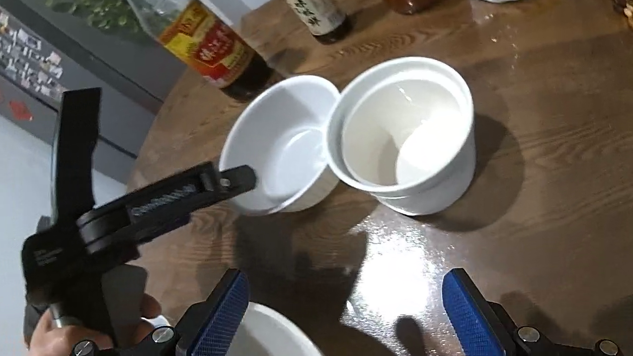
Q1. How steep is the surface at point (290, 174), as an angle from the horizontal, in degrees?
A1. roughly 9 deg

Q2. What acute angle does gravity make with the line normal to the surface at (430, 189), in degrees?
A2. roughly 83 deg

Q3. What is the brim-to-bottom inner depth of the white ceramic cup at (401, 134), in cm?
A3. roughly 5.7 centimeters

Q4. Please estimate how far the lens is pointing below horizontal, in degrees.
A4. roughly 47 deg

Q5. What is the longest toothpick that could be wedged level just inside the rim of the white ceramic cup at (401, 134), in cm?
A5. roughly 8.0 centimeters

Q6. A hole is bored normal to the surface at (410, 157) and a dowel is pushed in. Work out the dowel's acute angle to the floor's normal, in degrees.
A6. roughly 4 deg

